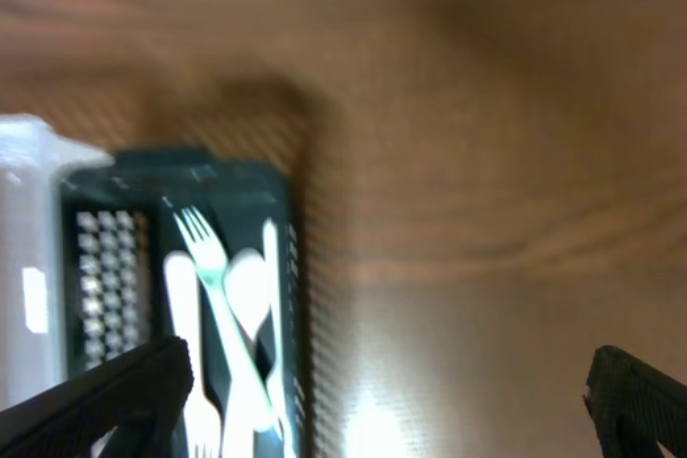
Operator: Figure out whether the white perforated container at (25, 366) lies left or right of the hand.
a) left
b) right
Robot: a
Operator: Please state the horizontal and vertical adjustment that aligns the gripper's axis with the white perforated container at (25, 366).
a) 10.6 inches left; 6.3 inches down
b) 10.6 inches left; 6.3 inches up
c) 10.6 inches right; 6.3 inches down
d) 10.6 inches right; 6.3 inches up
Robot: a
